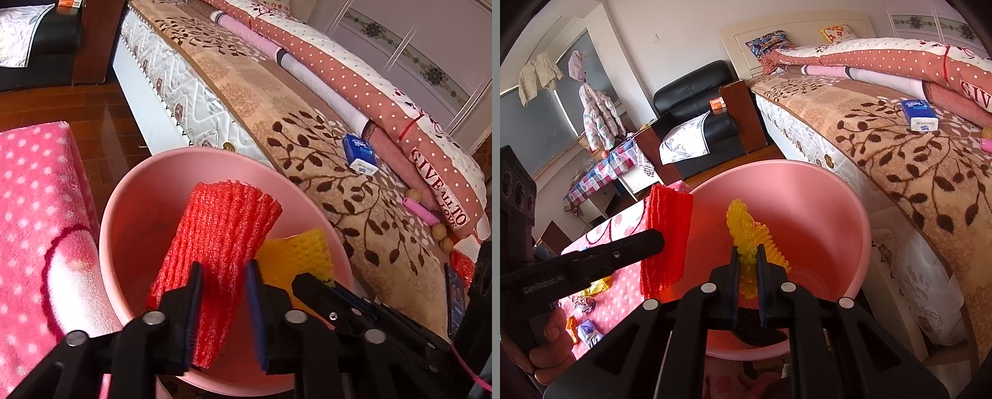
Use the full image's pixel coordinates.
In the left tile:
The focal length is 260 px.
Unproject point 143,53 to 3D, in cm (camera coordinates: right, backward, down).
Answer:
(-35.2, -76.6, -52.2)

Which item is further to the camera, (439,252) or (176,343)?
(439,252)

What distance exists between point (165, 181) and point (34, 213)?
12.1cm

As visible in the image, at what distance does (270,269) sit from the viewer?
175 mm

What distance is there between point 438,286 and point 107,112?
1.261m

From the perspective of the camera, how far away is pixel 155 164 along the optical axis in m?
0.208

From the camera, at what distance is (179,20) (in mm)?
710

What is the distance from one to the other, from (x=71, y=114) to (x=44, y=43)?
0.368m

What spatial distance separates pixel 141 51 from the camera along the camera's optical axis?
0.780 m

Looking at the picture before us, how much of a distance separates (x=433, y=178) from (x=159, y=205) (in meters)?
0.479

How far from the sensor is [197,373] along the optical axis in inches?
4.57

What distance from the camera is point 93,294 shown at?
0.466 feet

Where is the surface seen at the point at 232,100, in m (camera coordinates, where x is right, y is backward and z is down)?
(-0.024, -0.476, -0.191)

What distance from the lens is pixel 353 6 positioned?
7.063ft

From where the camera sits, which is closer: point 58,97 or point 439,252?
point 439,252

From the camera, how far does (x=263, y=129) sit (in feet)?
1.431

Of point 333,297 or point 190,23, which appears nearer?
point 333,297
